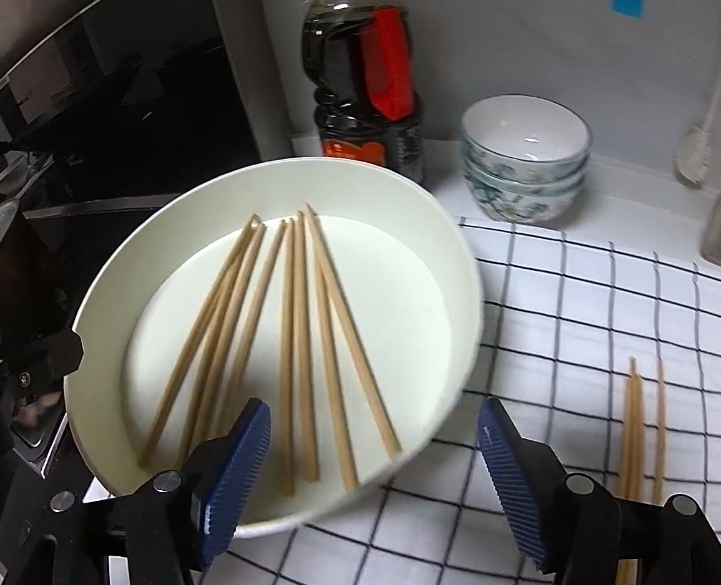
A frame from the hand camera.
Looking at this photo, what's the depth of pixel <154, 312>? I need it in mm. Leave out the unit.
303

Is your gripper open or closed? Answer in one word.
Open

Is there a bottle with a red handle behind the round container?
Yes, a dark bottle with a red handle stands behind it.

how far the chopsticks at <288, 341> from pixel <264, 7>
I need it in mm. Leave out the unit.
350

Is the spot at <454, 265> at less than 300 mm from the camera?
yes

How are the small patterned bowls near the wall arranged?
Stacked together

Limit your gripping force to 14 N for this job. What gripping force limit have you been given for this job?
14 N

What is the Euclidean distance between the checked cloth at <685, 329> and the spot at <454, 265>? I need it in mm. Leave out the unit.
224

